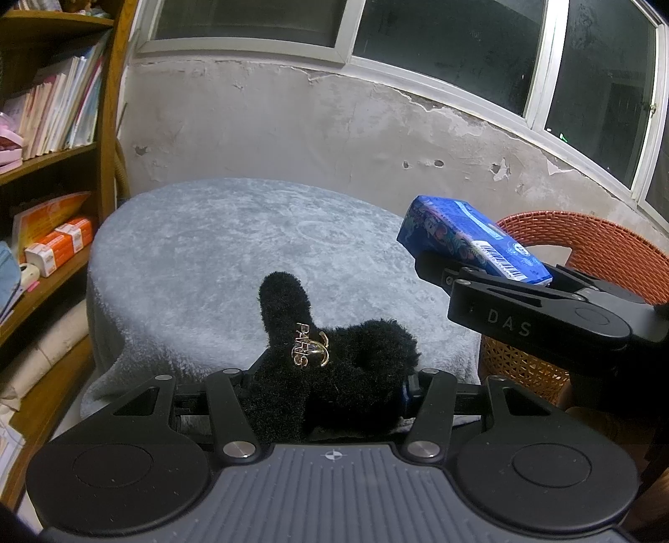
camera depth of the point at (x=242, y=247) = 15.4in
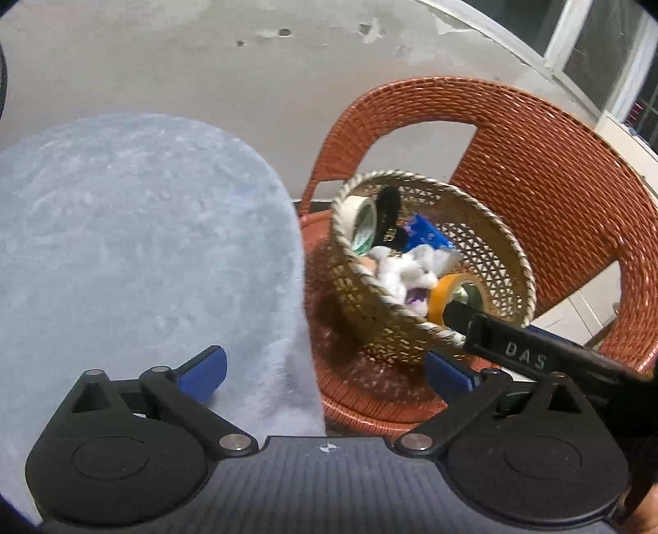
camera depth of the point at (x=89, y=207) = 9.1in
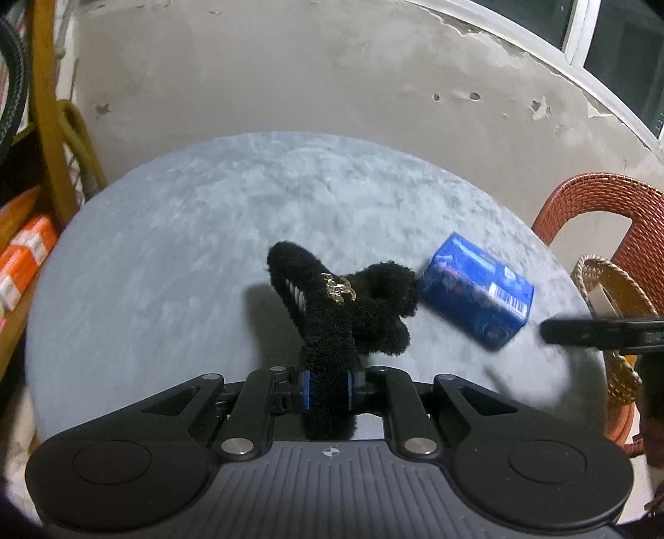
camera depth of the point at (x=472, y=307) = 8.6in
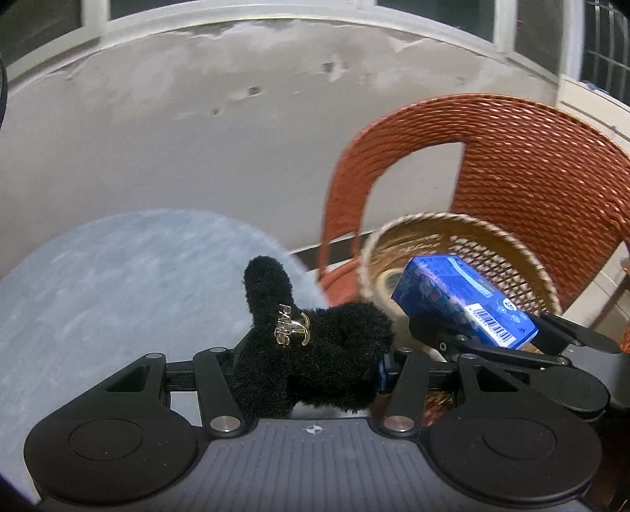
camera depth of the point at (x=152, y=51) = 19.7in
